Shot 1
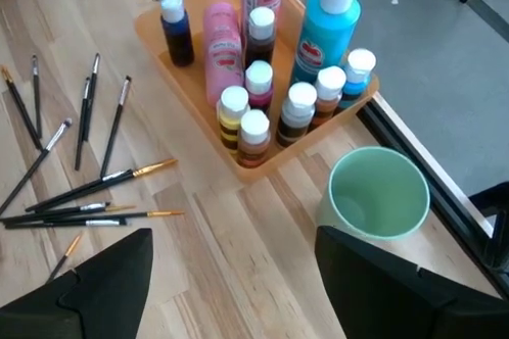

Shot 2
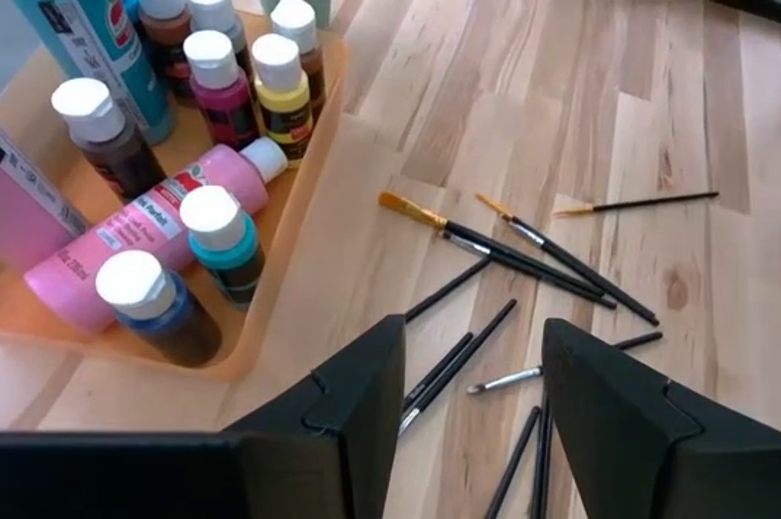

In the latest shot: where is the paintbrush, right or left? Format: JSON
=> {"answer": "right"}
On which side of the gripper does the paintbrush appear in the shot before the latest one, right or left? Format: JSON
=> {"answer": "left"}
